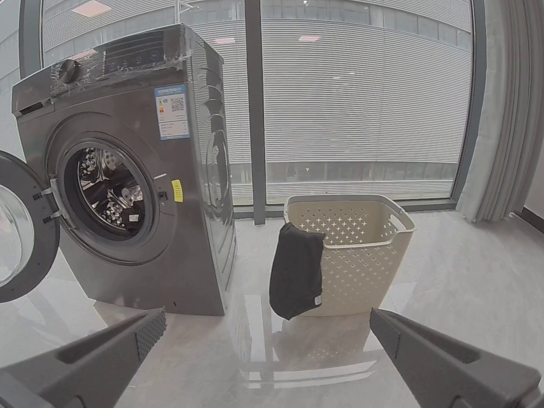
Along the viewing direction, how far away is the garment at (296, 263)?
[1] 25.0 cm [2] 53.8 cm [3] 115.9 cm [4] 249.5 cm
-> [2] 53.8 cm
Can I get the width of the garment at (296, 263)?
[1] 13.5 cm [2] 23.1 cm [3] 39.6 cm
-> [1] 13.5 cm
